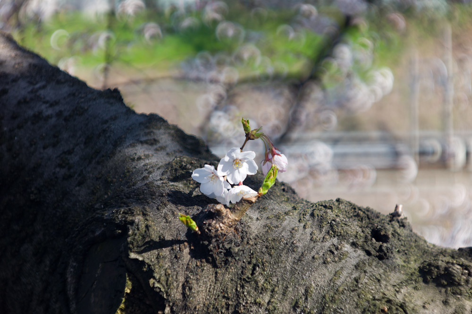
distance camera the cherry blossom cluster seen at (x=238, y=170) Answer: 34.9 cm
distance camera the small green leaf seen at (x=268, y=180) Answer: 33.2 cm
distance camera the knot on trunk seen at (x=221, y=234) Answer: 31.5 cm
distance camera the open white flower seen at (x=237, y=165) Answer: 34.9 cm
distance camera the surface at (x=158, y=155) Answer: 40.1 cm
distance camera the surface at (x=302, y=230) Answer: 34.3 cm
